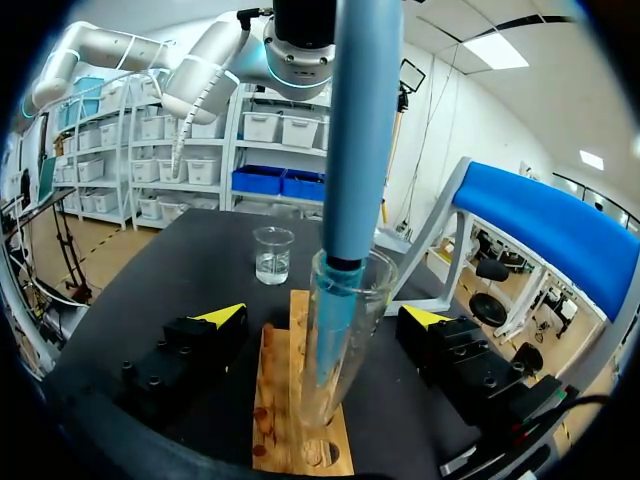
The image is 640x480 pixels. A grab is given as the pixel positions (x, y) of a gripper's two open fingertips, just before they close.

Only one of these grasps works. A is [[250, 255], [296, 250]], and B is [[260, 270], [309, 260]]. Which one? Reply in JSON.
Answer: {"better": "A", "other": "slips"}

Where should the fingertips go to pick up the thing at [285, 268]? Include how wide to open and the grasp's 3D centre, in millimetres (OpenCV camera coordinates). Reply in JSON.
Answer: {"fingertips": [[246, 248], [297, 252]], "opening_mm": 88, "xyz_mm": [-88, 29, 348]}

